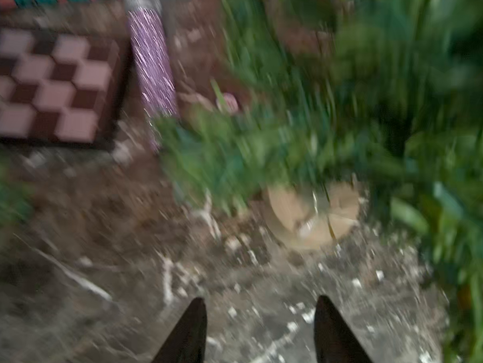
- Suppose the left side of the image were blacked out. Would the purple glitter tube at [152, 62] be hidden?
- Yes.
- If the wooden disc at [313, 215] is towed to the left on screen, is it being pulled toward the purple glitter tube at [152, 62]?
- Yes.
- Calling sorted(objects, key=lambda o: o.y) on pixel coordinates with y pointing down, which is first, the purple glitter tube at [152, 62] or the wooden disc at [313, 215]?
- The purple glitter tube.
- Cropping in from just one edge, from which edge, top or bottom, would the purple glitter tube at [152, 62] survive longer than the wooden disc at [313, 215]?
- Bottom.
